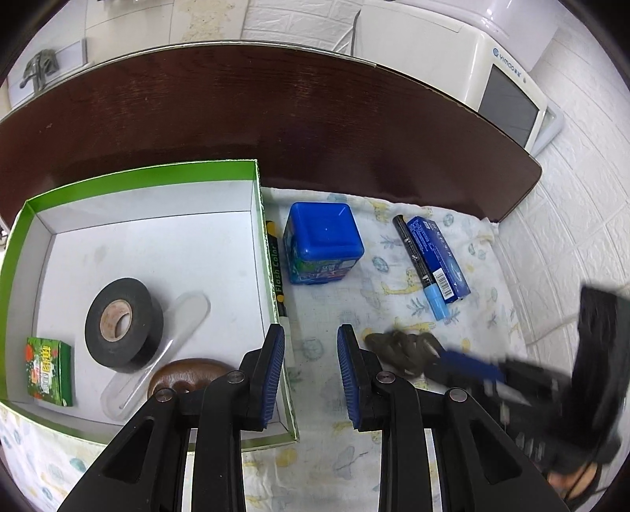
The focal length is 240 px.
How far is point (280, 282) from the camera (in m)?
0.202
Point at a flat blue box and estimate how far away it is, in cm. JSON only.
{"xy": [437, 260], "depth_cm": 24.3}
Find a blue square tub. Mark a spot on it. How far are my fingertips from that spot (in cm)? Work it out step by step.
Where the fingertips would meet: at (313, 332), depth ~ 13.1 cm
Blue square tub: at (325, 240), depth ~ 18.3 cm
Forward = object depth - fingertip depth = 18.3 - 13.1 = 5.2 cm
Right of the fingertips ~ 0.9 cm
Down from the fingertips ~ -5.6 cm
Distance = sqrt(forward**2 + right**2 + down**2) = sqrt(5.2**2 + 0.9**2 + (-5.6)**2) = 7.7 cm
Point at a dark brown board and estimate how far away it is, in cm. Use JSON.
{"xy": [276, 110], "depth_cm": 15.9}
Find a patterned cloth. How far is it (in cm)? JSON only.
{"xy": [335, 315], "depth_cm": 21.6}
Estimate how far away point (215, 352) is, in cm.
17.3
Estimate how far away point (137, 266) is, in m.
0.184
